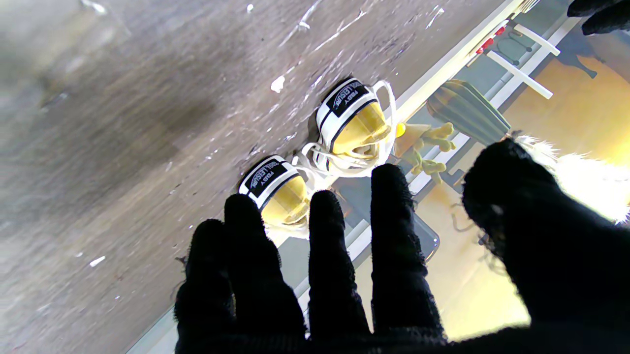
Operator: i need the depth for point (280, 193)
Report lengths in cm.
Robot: 27.1 cm
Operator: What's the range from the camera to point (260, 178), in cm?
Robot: 27.0 cm
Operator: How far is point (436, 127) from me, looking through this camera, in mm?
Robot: 619 mm
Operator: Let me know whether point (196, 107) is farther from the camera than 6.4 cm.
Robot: yes
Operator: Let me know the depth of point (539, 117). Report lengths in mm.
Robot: 627 mm
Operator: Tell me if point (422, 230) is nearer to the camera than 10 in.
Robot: no
